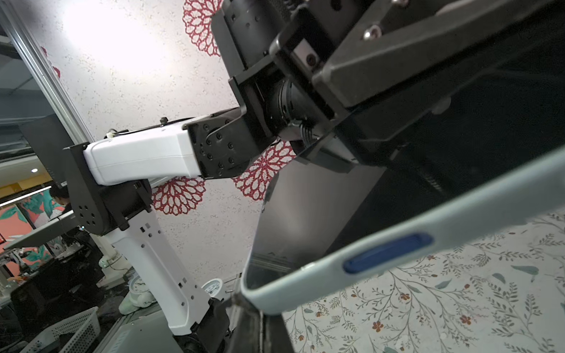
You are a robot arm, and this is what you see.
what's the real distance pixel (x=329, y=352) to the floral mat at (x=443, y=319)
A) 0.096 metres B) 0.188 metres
B)
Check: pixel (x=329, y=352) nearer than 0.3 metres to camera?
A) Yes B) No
B)
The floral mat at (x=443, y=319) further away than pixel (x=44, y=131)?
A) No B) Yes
A)
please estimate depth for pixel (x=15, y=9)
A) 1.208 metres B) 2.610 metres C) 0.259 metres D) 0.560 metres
D)
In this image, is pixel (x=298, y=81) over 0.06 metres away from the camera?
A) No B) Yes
B)
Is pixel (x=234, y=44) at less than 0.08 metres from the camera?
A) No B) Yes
A)
